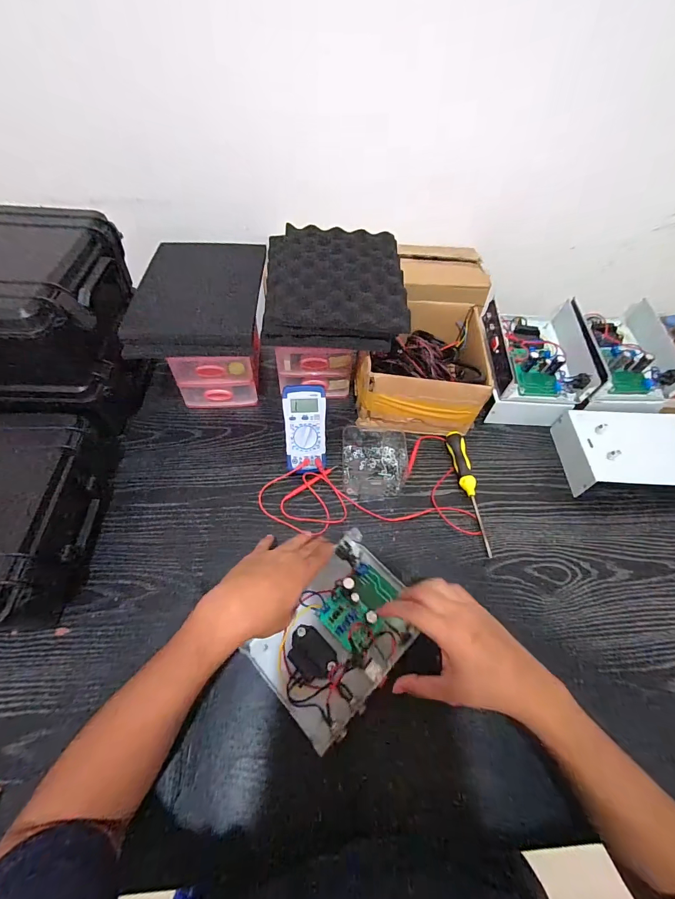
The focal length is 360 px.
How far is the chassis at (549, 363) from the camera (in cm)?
66.7
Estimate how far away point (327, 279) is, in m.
0.572
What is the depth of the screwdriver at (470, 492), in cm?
58.9
